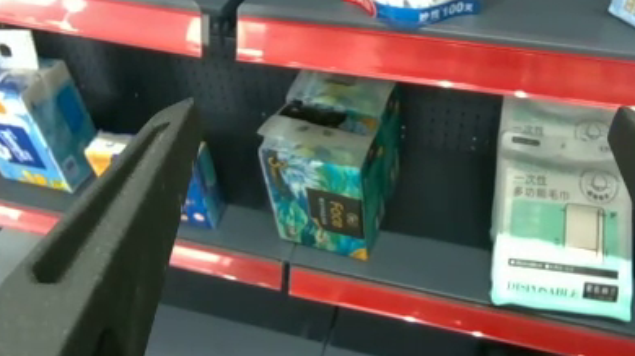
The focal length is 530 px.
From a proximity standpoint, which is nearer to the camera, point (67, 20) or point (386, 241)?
point (67, 20)

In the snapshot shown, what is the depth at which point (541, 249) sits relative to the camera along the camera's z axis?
651 mm

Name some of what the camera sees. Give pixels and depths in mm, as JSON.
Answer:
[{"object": "green box", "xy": [329, 163], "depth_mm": 606}]

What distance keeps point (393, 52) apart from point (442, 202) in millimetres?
389

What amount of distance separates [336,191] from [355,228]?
68mm

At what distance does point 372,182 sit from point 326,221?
79mm

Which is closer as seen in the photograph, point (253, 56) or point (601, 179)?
point (253, 56)

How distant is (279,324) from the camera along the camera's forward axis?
1015mm

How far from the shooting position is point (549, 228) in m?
0.65

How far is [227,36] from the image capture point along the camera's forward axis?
0.47 meters

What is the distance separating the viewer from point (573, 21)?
422 mm

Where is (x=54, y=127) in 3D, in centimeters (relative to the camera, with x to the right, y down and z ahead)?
(-35.2, -6.9, 75.5)

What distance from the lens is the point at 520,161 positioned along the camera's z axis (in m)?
0.68

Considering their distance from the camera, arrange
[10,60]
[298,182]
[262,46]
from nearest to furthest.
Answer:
1. [262,46]
2. [298,182]
3. [10,60]

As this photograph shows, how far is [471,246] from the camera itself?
72.8 centimetres

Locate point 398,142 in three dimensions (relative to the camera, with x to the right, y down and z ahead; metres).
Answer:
(0.117, -0.051, 0.761)

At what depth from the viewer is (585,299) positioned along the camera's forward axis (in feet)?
2.08

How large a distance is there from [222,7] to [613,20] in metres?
0.33
